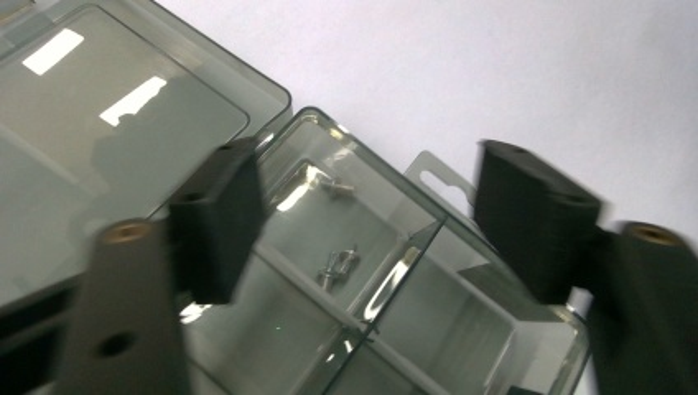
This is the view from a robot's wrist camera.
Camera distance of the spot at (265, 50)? Approx. 18.3 cm.
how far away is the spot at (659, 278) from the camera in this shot Approx. 6.3 cm.
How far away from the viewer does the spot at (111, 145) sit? Approx. 15.5 cm.
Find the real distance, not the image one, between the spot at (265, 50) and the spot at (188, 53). Approx. 3.7 cm.
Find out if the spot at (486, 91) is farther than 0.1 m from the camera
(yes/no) Yes.
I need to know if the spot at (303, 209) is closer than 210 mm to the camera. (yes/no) Yes.
